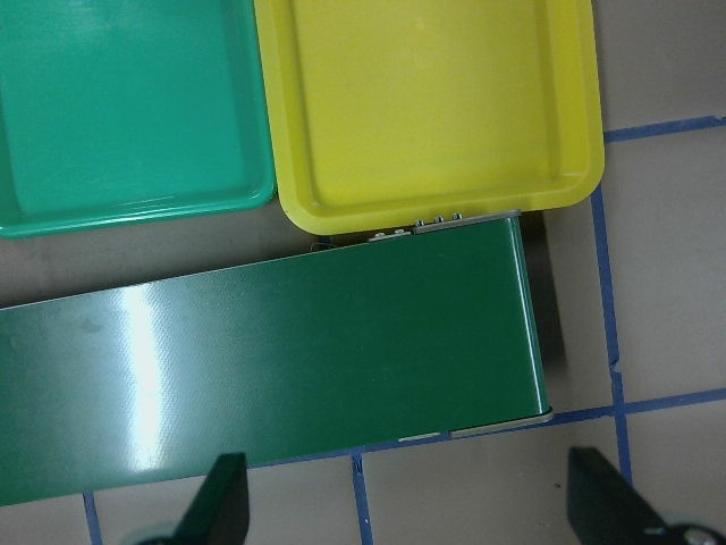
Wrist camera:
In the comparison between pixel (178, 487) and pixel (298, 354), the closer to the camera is pixel (298, 354).
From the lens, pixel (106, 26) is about 44.3 centimetres away.
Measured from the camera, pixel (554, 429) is 47.2 centimetres away.
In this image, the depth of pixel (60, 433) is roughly 40.0 centimetres.
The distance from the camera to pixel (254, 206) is 43.2 centimetres.
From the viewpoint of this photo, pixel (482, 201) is 42.9 centimetres away.
